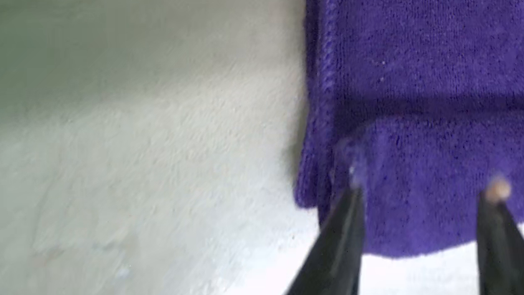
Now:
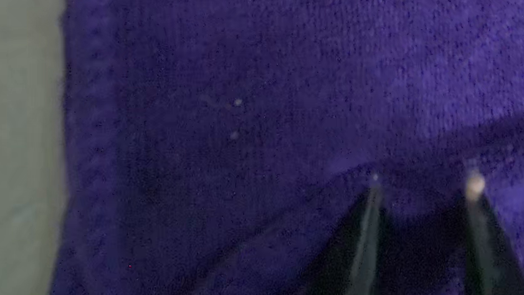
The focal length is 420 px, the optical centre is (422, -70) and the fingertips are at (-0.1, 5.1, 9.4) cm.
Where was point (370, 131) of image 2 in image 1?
[445, 87]
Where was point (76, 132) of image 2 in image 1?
[320, 69]
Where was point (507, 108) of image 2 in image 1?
[521, 91]
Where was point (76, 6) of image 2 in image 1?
[322, 8]
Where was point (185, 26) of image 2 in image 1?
[363, 22]
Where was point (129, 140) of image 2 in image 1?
[341, 75]
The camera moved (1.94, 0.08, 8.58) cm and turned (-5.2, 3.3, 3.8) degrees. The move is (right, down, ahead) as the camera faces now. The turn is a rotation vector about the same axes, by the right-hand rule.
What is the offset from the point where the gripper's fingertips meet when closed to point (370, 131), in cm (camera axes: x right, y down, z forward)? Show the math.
In image 1: (445, 87)
Lens distortion: small
Corrected for the turn = (445, 87) rotated by (5.2, -3.3, -3.8) degrees = (429, 44)
Shift in y = 44 - 131 = -87 px
Pixels from centre = 44 - (-70) = 114 px
Depth = (focal length × move down - pixels from centre × move ahead) / shift = (420 × 0.08 - 114 × 8.58) / (-87) = (33.6 - 978.12) / (-87) = -944.52 / (-87) = 10.9 cm
Right of the camera ≈ -1.3 cm
Down from the camera ≈ 4.9 cm
Offset = (right, down, depth) - fingertips = (-1.3, 4.9, 10.9) - (-0.1, 5.1, 9.4) = (-1.2, -0.2, 1.5) cm
Between the fingers? maybe
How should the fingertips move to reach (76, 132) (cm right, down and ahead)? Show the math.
In image 1: (320, 69)
Lens distortion: small
Corrected for the turn = (320, 69) rotated by (5.2, -3.3, -3.8) degrees = (305, 37)
Shift in x = 305 - 76 = 229 px
Pixels from centre = 305 - 422 = -117 px
Depth = (focal length × move right - pixels from centre × move ahead) / shift = (420 × 1.94 - (-117) × 8.58) / 229 = (814.8 - (-1003.86)) / 229 = 1818.66 / 229 = 7.9 cm
Right of the camera ≈ -6.5 cm
Down from the camera ≈ 3.6 cm
Offset = (right, down, depth) - fingertips = (-6.5, 3.6, 7.9) - (-0.1, 5.1, 9.4) = (-6.4, -1.5, -1.5) cm
Between the fingers? no
